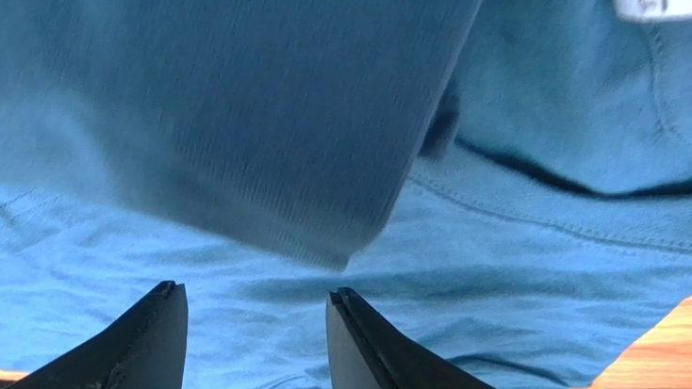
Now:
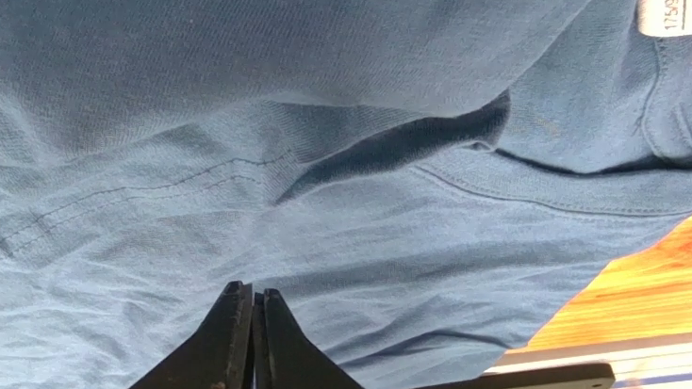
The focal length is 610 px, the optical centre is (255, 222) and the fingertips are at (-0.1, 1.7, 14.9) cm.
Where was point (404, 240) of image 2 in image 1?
[410, 254]
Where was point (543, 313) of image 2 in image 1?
[604, 350]
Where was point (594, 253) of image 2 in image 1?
[647, 292]
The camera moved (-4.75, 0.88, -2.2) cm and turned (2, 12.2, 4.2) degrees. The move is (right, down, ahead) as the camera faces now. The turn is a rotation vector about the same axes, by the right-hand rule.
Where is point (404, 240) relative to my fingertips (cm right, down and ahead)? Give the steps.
Same point in image 1: (410, 254)
Lens distortion: small
With the camera's turn undone = (410, 254) rotated by (-2, -12.2, -4.2) degrees = (280, 268)
Shift in x = 280 − 404 = -124 px
Pixels from centre = 280 − 255 = 25 px
Depth = (focal length × move right − pixels from centre × move ahead) ÷ shift = (610 × (-4.75) − 25 × (-2.2)) ÷ (-124) = (-2897.5 − (-55)) ÷ (-124) = -2842.5 ÷ (-124) = 22.9 cm
Right of the camera = (x − centre x) × depth ÷ focal length = (404 − 255) × 22.9 ÷ 610 = 5.6 cm
Down from the camera = (y − centre y) × depth ÷ focal length = (240 − 222) × 22.9 ÷ 610 = 0.7 cm
Offset = (right, down, depth) − fingertips = (5.6, 0.7, 22.9) − (-0.1, 1.7, 14.9) = (5.7, -1.0, 8.0) cm
Would closing now pinch that exact spot? no
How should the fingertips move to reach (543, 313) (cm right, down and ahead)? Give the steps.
Same point in image 1: (604, 350)
Lens distortion: small
With the camera's turn undone = (604, 350) rotated by (-2, -12.2, -4.2) degrees = (458, 340)
Shift in x = 458 − 543 = -85 px
Pixels from centre = 458 − 255 = 203 px
Depth = (focal length × move right − pixels from centre × move ahead) ÷ shift = (610 × (-4.75) − 203 × (-2.2)) ÷ (-85) = (-2897.5 − (-446.6)) ÷ (-85) = -2450.9 ÷ (-85) = 28.8 cm
Right of the camera = (x − centre x) × depth ÷ focal length = (543 − 255) × 28.8 ÷ 610 = 13.6 cm
Down from the camera = (y − centre y) × depth ÷ focal length = (313 − 222) × 28.8 ÷ 610 = 4.3 cm
Offset = (right, down, depth) − fingertips = (13.6, 4.3, 28.8) − (-0.1, 1.7, 14.9) = (13.7, 2.6, 13.9) cm
Would closing now pinch that exact spot? no
